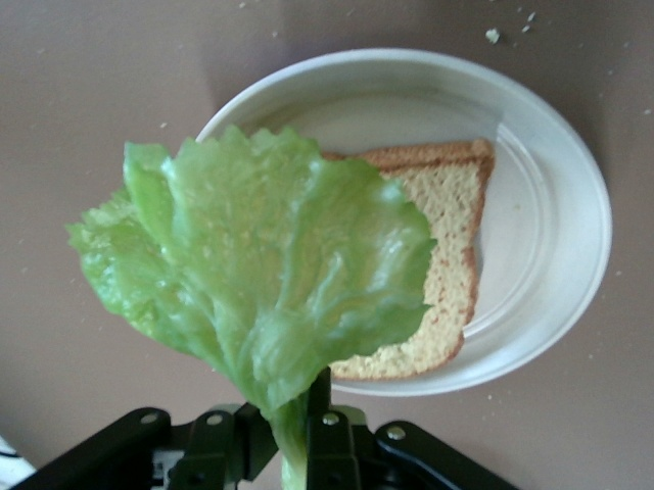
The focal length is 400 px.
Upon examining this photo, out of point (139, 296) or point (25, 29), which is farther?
point (25, 29)

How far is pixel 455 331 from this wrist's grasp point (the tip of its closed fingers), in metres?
0.095

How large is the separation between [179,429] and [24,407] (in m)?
0.442

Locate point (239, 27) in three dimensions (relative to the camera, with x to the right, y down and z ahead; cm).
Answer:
(-3.6, -8.9, 15.9)

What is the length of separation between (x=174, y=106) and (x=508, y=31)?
0.145m

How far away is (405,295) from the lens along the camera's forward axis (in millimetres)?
124

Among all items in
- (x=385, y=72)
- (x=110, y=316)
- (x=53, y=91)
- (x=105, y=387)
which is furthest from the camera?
(x=105, y=387)

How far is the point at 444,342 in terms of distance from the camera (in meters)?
0.221

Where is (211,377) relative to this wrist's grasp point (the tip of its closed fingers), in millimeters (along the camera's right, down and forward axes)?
(-86, 48, 160)

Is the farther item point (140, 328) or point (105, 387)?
point (105, 387)

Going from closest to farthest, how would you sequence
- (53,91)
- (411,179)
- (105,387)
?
(411,179)
(53,91)
(105,387)

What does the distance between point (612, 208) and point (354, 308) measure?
14.3 cm

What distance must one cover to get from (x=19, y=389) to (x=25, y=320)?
13.5 cm

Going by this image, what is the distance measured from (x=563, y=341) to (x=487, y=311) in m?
0.058

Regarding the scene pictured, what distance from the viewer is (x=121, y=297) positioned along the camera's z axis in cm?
12.0

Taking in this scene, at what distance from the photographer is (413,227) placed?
0.409 ft

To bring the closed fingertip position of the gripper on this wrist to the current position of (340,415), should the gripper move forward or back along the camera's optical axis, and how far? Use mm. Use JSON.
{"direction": "back", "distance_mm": 45}

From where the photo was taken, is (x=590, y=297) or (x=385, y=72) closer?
(x=385, y=72)

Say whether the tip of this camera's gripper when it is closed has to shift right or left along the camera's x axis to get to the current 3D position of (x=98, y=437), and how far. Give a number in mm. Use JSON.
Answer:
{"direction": "left", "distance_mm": 49}

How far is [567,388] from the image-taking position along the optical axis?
263mm

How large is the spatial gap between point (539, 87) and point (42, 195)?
266 mm

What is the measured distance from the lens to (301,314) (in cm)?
11.6

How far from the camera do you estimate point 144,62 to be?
0.174 meters

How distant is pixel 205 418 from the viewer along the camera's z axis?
0.114 m

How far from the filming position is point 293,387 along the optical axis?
11.4 centimetres

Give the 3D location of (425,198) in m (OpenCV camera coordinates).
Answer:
(0.041, -0.021, 0.169)

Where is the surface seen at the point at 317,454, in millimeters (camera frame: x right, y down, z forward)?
(-3, 51, 95)
